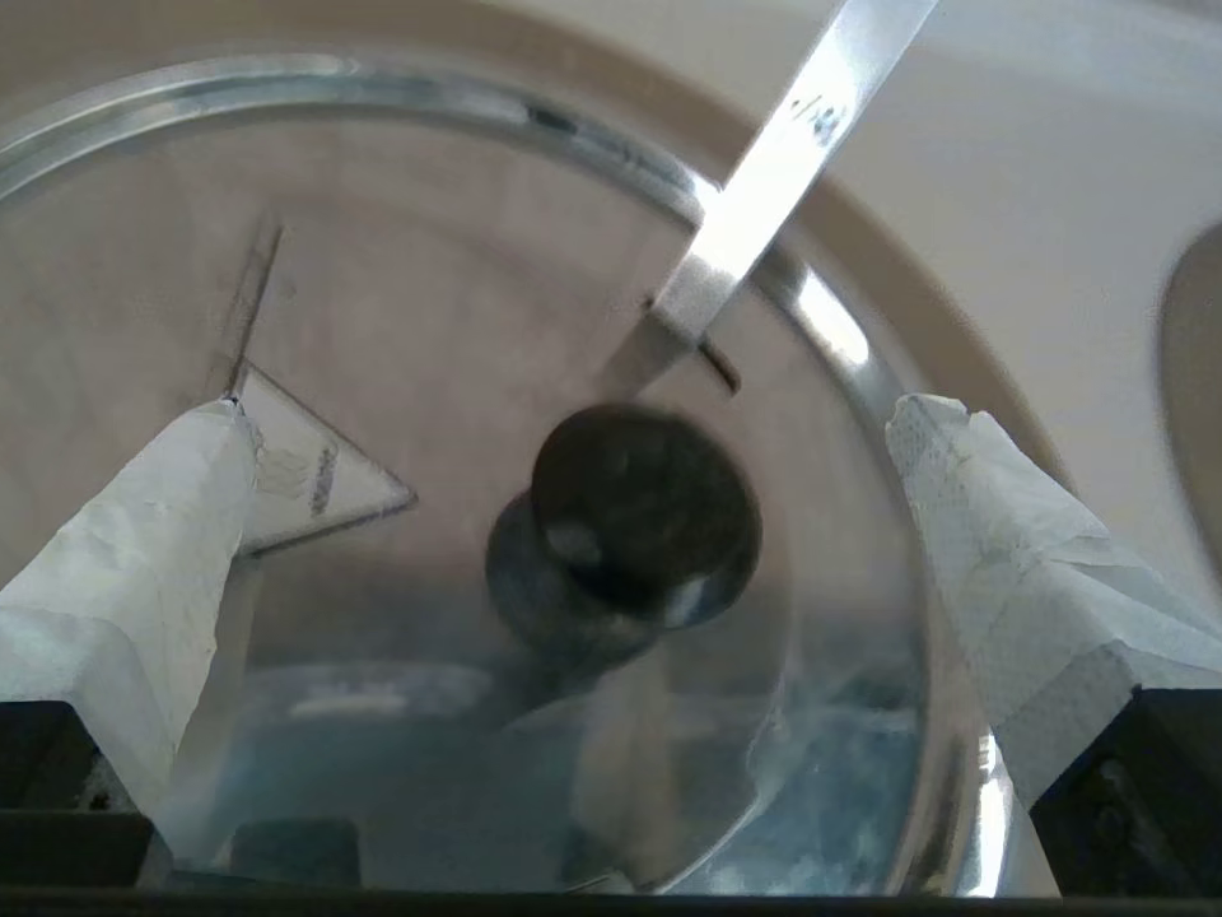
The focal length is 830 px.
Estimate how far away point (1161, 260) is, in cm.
28.1
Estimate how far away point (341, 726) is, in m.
0.143
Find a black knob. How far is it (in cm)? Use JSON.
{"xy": [640, 510], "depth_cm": 14.2}
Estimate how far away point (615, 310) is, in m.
0.205
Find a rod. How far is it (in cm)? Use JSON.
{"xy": [768, 178], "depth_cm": 18.4}
